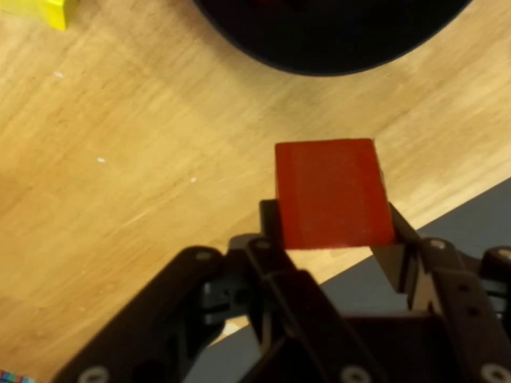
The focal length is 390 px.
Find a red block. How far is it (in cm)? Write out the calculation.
Pixel: (332, 191)
Opposite edges: (276, 197), (385, 191)
Size in pixels = √((385 - 276)² + (197 - 191)²) = 109 px
True size ≈ 4.0 cm
Distance from the camera = focal length × true size / size in pixels = 390 × 4.0 / 109 = 14.3 cm
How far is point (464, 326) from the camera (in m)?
0.081
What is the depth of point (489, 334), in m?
0.078
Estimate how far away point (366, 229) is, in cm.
13.7
